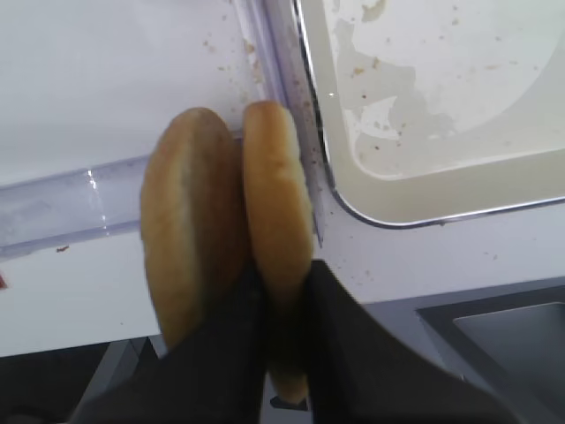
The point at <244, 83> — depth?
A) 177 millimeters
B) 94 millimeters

A) 177 millimeters

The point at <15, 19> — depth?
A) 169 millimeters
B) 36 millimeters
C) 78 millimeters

A) 169 millimeters

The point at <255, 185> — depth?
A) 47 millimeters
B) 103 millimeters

B) 103 millimeters

